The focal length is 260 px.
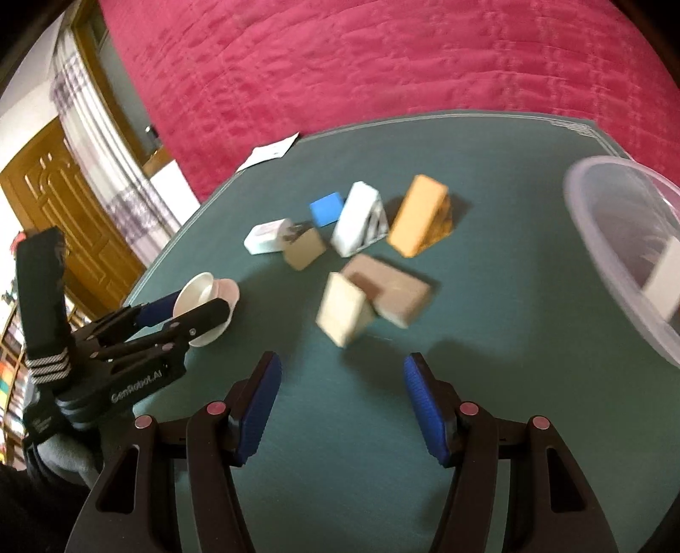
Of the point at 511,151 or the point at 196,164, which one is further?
the point at 196,164

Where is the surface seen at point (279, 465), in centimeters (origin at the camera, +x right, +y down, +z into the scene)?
(-3.4, 9.9, 11.9)

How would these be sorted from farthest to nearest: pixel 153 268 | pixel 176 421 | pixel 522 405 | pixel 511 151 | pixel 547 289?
pixel 153 268
pixel 511 151
pixel 547 289
pixel 522 405
pixel 176 421

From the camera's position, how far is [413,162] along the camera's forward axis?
0.914 feet

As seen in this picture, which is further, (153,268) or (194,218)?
(194,218)

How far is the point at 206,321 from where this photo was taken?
6.20 inches

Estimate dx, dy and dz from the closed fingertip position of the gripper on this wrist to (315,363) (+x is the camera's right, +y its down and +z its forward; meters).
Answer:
(-0.017, 0.010, 0.027)

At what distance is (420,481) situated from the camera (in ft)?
0.303

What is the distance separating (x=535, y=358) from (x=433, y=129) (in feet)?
1.199

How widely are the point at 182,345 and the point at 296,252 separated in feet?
0.376

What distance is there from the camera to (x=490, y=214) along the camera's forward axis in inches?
7.18

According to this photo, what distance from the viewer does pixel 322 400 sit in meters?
0.138

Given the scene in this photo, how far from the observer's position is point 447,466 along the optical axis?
0.061 meters

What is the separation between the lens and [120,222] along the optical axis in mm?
1630

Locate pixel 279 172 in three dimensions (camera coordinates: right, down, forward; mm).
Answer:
(-106, -199, 413)

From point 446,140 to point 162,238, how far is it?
2256 mm

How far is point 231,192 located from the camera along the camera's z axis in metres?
0.450

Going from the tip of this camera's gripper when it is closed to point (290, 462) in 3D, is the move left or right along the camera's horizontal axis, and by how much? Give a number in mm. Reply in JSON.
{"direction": "left", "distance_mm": 29}

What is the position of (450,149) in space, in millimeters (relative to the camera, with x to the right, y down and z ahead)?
(136, -171, 272)

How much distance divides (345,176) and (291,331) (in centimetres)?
21.8

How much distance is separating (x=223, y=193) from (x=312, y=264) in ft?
1.228

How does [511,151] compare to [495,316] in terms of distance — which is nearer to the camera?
[495,316]

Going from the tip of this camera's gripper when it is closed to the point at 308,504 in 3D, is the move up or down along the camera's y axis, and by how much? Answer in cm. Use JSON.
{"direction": "down", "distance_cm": 7.4}

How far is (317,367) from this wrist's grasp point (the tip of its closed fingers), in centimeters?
3.1

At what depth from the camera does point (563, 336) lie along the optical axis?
0.105m

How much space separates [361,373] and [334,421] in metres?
0.031

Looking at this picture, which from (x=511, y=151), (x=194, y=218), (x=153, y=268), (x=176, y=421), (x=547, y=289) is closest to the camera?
(x=176, y=421)
